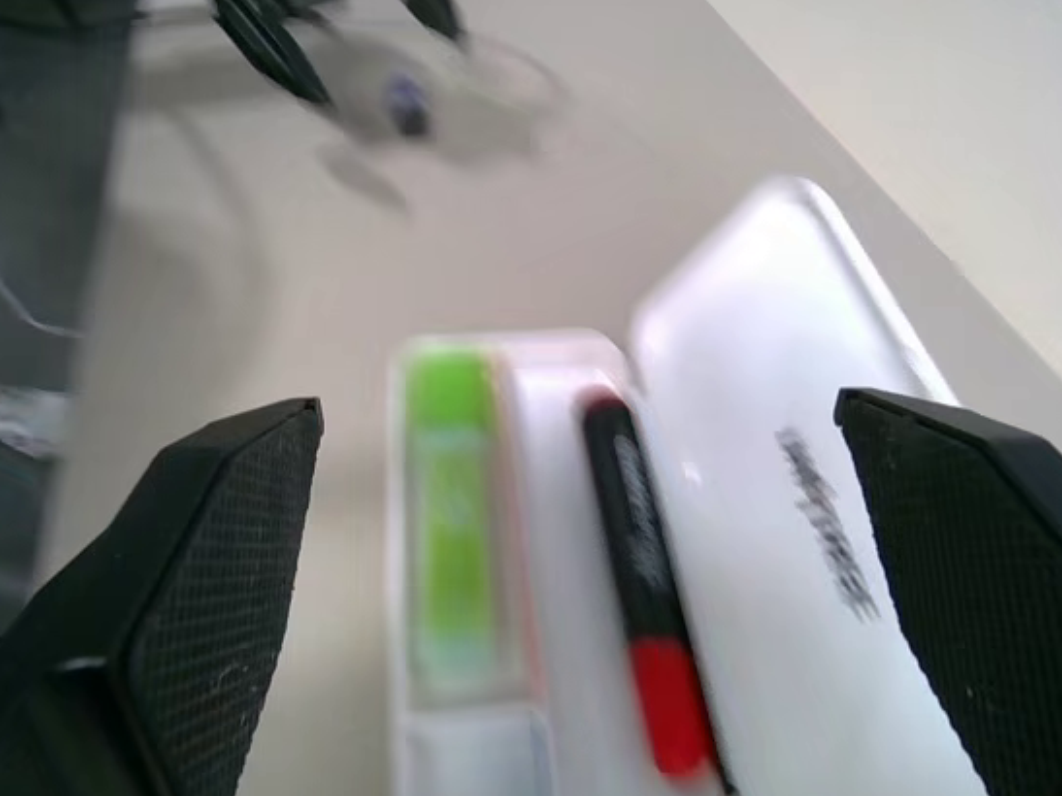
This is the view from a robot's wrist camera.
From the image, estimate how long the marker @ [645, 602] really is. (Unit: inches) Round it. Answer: Approximately 5 in.
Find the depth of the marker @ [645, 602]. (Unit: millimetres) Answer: Approximately 231 mm.
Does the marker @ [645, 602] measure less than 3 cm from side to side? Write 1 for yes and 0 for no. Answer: 1
